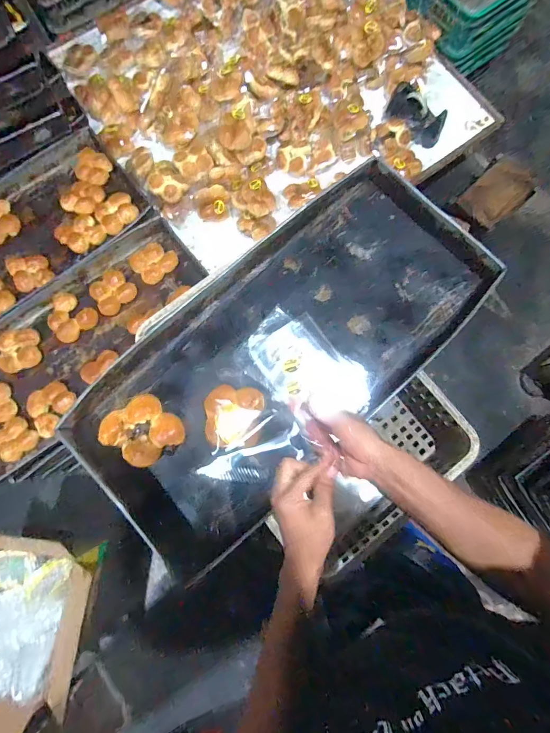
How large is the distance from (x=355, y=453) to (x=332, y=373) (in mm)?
311

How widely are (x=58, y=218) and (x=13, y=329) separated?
0.367m

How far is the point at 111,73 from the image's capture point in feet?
4.281

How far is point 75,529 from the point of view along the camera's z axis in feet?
4.404

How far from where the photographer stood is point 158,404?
2.268 ft

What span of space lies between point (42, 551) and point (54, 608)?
161 mm

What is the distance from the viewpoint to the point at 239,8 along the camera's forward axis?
1.287 metres

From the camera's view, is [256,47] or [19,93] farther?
[256,47]

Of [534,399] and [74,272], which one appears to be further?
[534,399]

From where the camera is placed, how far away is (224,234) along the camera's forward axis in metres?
1.194

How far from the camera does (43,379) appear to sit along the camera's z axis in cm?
109.3

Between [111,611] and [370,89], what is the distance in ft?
6.591

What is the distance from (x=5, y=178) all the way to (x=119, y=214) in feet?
1.224

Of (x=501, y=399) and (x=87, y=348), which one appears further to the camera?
(x=501, y=399)

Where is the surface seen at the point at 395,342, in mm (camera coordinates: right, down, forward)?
(242, -47, 735)

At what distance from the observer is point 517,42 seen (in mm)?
1560

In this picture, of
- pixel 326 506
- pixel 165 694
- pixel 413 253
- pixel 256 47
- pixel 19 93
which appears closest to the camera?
pixel 326 506

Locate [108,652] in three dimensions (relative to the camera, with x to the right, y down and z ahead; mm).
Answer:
(-540, 928, 1207)

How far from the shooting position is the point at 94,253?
1.125 meters

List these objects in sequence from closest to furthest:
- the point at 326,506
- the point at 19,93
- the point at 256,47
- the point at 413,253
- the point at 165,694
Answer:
the point at 326,506
the point at 413,253
the point at 19,93
the point at 165,694
the point at 256,47

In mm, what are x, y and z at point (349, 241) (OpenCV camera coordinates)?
(157, -264, 783)

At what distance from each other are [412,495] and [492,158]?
1.537 meters

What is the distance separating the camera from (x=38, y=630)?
105.2 centimetres
